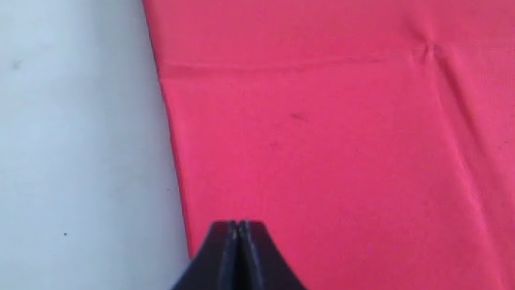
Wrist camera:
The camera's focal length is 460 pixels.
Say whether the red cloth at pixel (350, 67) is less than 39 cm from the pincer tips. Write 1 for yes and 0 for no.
1
